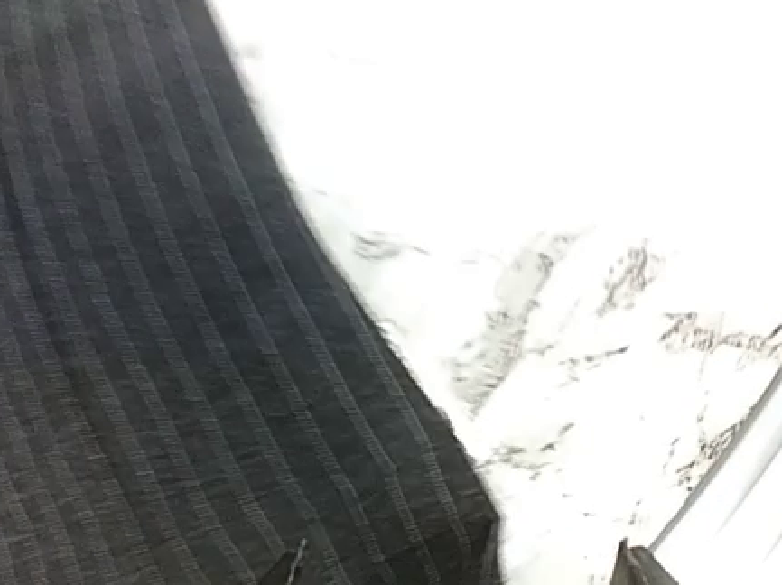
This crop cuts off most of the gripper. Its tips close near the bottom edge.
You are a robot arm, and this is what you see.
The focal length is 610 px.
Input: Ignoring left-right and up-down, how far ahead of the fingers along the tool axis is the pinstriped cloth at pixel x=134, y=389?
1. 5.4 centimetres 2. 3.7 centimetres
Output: 1
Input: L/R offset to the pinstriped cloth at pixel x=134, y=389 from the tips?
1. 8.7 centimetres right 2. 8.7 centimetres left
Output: 2
